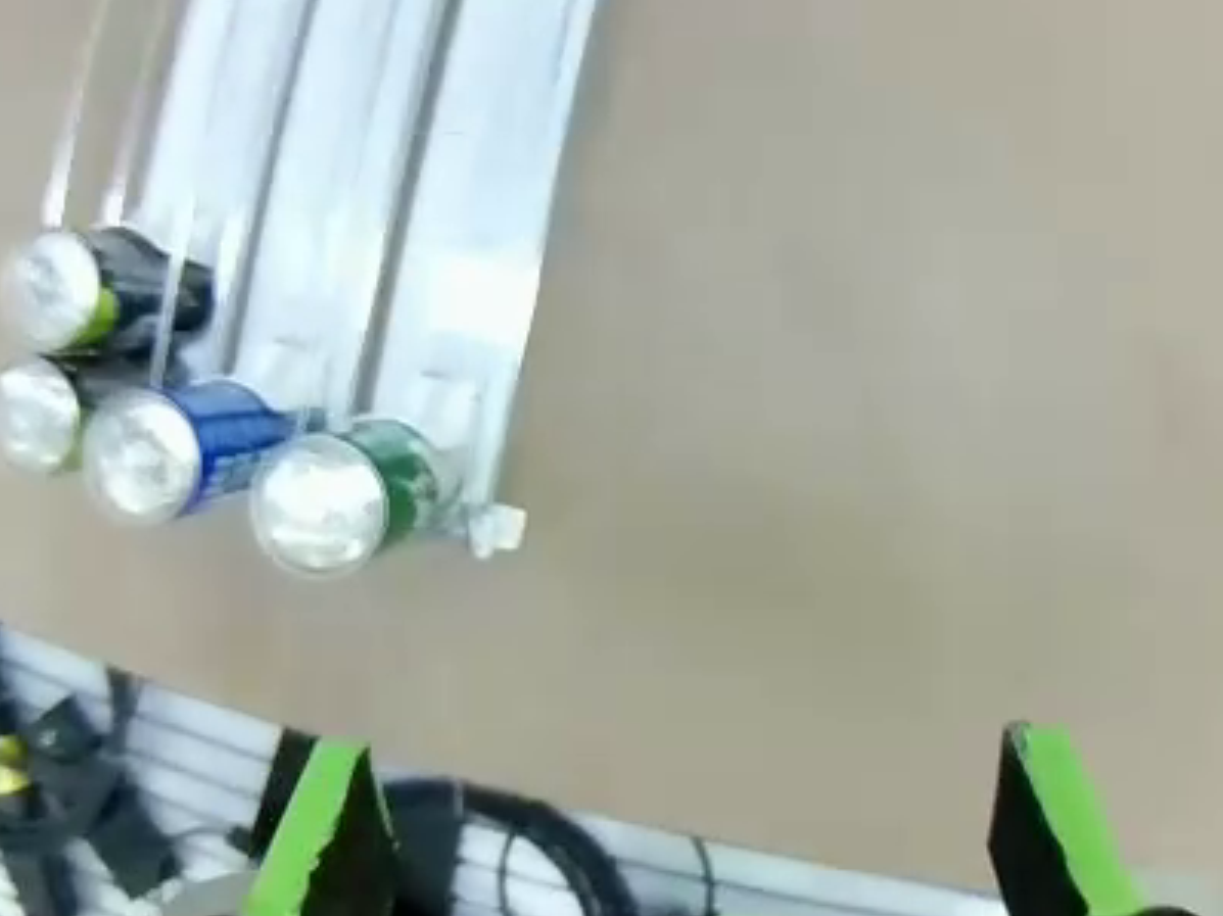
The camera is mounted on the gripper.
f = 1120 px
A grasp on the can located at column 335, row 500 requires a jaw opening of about 4.5 centimeters.
